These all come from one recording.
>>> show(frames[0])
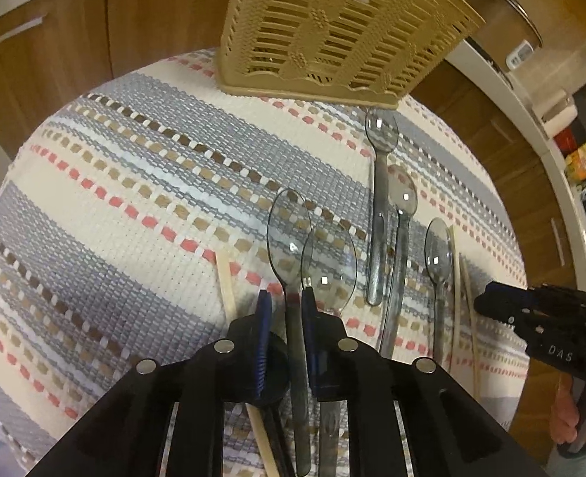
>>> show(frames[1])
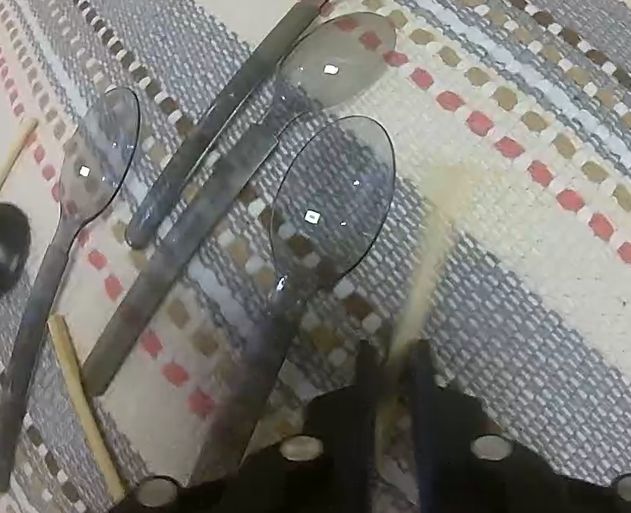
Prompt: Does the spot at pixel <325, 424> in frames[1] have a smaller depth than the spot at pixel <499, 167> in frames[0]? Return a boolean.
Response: true

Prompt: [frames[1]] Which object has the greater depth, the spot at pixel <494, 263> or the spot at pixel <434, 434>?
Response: the spot at pixel <494, 263>

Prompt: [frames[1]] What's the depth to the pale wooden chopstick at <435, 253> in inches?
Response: about 5.3in

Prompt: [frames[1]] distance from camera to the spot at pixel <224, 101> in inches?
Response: about 6.3in

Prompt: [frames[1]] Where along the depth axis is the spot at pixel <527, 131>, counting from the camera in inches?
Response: about 5.4in

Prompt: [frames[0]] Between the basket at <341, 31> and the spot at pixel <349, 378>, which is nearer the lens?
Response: the spot at pixel <349, 378>

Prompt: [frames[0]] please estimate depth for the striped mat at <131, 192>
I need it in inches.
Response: about 4.9in

